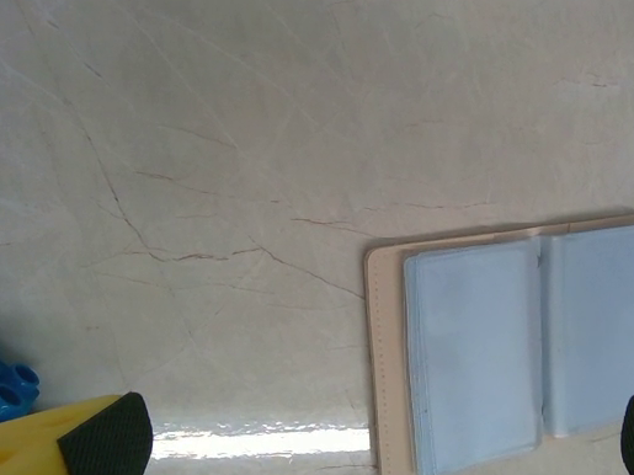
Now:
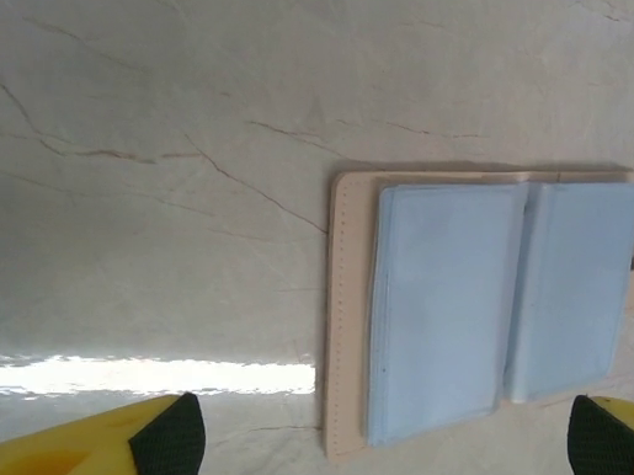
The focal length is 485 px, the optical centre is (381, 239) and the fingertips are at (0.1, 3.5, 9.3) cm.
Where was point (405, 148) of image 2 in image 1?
[423, 222]
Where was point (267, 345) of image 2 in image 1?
[324, 395]
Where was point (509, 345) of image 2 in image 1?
[542, 383]
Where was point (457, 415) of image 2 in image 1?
[500, 450]
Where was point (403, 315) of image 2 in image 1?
[437, 363]
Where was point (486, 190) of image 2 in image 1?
[500, 248]
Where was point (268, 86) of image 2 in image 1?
[307, 191]
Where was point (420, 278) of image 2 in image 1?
[449, 329]
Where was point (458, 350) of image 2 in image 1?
[493, 390]
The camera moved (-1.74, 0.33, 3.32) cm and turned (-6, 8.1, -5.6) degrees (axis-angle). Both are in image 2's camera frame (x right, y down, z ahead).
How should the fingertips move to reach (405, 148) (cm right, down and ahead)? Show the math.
Same point in image 1: (423, 222)
Lens distortion: small
Corrected for the turn = (423, 222) rotated by (6, -8.1, 5.6) degrees = (358, 172)
Parallax in x = 358 - 405 = -47 px
Pixels from centre = 358 - 381 = -23 px
Depth = (focal length * move right - pixels from centre * move ahead) / parallax = (485 * (-1.74) - (-23) * 3.32) / (-47) = (-843.9 - (-76.36)) / (-47) = -767.54 / (-47) = 16.3 cm
Right of the camera = (x - centre x) * depth / focal length = (405 - 381) * 16.3 / 485 = 0.8 cm
Down from the camera = (y - centre y) * depth / focal length = (148 - 239) * 16.3 / 485 = -3.1 cm
From the fingertips = (right, down, depth) - fingertips = (0.8, -3.1, 16.3) - (0.1, 3.5, 9.3) = (0.7, -6.6, 7.0) cm
Is that point where the fingertips would close? no
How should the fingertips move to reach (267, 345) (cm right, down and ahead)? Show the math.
Same point in image 1: (324, 395)
Lens distortion: small
Corrected for the turn = (324, 395) rotated by (6, -8.1, 5.6) degrees = (243, 335)
Parallax in x = 243 - 267 = -24 px
Pixels from centre = 243 - 381 = -138 px
Depth = (focal length * move right - pixels from centre * move ahead) / parallax = (485 * (-1.74) - (-138) * 3.32) / (-24) = (-843.9 - (-458.16)) / (-24) = -385.74 / (-24) = 16.1 cm
Right of the camera = (x - centre x) * depth / focal length = (267 - 381) * 16.1 / 485 = -3.8 cm
Down from the camera = (y - centre y) * depth / focal length = (345 - 239) * 16.1 / 485 = 3.5 cm
From the fingertips = (right, down, depth) - fingertips = (-3.8, 3.5, 16.1) - (0.1, 3.5, 9.3) = (-3.9, 0.0, 6.8) cm
Is that point where the fingertips would close? no
